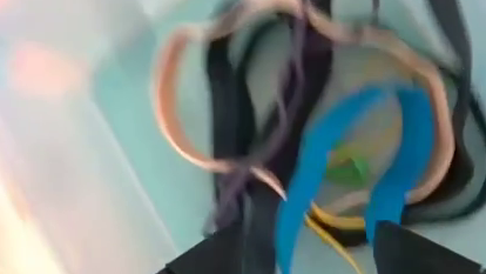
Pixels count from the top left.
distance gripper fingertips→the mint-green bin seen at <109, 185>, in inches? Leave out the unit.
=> 6.0
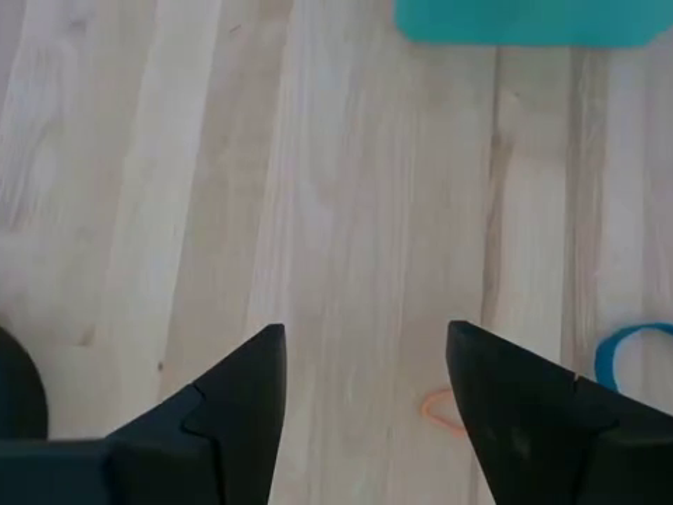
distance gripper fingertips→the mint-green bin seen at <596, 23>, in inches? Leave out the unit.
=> 10.6
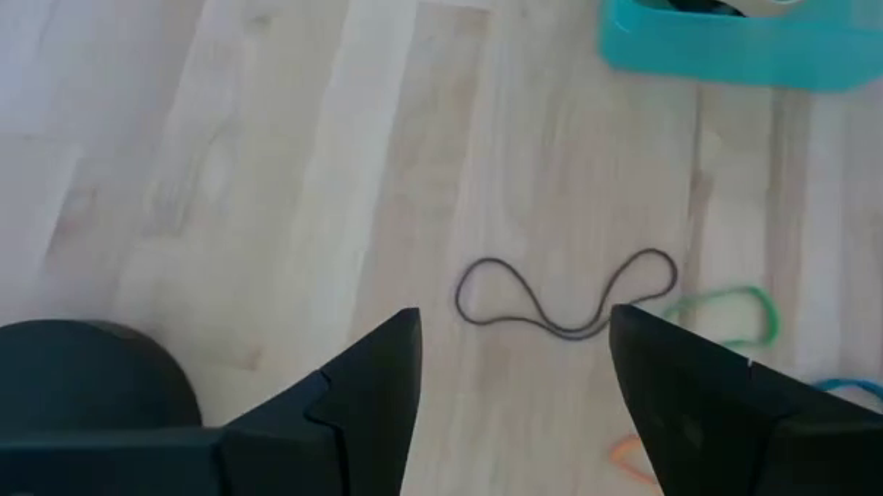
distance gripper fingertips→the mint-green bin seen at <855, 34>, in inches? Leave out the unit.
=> 10.1
